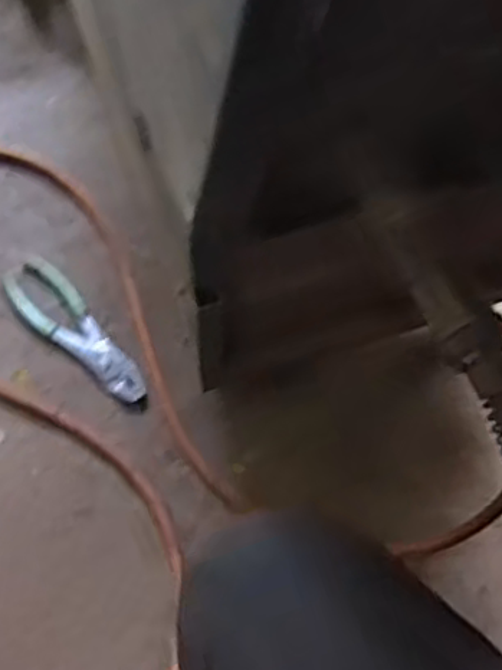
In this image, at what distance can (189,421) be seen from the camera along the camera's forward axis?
83.6 cm

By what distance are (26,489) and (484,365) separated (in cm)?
49.3

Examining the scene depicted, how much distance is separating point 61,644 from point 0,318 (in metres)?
0.33

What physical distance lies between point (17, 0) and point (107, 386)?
52.4 cm

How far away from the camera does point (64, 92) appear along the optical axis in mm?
995

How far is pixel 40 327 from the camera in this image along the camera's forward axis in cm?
87.0

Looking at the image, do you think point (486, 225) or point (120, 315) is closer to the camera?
point (486, 225)

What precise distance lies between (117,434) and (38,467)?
0.267 ft

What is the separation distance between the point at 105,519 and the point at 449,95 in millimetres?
502

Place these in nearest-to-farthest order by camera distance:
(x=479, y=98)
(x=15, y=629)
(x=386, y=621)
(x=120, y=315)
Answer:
(x=386, y=621)
(x=479, y=98)
(x=15, y=629)
(x=120, y=315)

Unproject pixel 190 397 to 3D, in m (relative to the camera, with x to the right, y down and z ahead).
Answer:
(-0.060, 0.061, 0.844)

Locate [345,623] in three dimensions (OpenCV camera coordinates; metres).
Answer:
(0.047, 0.144, 0.443)

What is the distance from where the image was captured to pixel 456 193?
51.7 cm

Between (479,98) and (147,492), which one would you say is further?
(147,492)

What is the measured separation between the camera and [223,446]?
831 mm

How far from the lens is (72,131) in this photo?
3.207ft

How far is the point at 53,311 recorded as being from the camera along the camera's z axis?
2.878 feet

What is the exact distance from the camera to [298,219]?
1.806ft

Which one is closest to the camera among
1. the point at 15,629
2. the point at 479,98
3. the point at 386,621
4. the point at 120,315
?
the point at 386,621

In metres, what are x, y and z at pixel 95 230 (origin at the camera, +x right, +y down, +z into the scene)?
(-0.169, -0.114, 0.912)

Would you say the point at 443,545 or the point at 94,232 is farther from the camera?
the point at 94,232

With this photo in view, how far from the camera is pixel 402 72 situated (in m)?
0.48

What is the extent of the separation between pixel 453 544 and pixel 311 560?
0.36 meters
